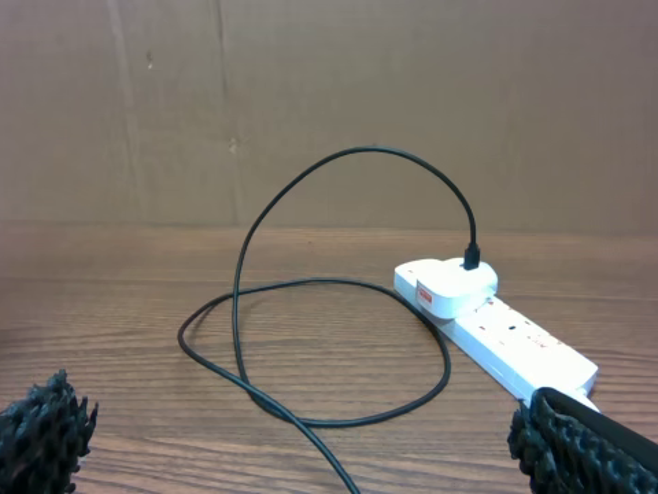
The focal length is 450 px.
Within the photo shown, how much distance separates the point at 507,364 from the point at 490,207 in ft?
1.024

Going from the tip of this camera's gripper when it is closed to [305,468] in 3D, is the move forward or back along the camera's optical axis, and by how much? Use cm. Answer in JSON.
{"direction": "forward", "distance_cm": 19.2}

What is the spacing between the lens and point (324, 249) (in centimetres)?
57.1

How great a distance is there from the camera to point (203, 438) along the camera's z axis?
308mm

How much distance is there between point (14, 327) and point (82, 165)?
0.286 m

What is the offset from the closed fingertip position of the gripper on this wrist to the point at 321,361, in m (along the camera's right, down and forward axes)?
(-0.003, 0.063, 0.283)

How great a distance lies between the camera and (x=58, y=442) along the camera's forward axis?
0.264ft

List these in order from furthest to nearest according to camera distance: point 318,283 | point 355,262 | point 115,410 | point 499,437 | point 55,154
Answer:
point 55,154, point 355,262, point 318,283, point 115,410, point 499,437

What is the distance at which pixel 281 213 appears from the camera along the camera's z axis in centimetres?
63.3

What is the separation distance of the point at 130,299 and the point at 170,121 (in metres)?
0.257

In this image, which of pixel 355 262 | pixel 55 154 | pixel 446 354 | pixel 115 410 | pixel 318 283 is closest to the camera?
pixel 115 410

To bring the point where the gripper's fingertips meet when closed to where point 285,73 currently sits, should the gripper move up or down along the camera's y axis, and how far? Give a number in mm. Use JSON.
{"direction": "up", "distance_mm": 252}

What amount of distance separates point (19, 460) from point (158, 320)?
1.259 ft

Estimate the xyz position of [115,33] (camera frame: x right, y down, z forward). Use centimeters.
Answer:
(-27.0, -27.0, 54.8)

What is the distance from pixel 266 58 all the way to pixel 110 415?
0.432m

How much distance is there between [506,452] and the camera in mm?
297

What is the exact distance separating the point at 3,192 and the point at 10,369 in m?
0.407

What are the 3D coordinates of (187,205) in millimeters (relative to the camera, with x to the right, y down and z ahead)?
(-206, -61, 638)

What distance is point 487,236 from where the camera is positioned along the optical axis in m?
0.598

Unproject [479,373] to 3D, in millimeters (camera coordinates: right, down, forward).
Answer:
(121, 102, 363)

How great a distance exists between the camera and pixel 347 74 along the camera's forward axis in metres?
0.549

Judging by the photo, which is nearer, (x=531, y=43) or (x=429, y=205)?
(x=531, y=43)

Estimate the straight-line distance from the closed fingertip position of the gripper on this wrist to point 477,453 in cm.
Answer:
24.8

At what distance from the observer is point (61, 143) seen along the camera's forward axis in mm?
614

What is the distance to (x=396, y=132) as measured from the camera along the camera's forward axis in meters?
0.574

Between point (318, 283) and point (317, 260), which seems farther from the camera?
point (317, 260)
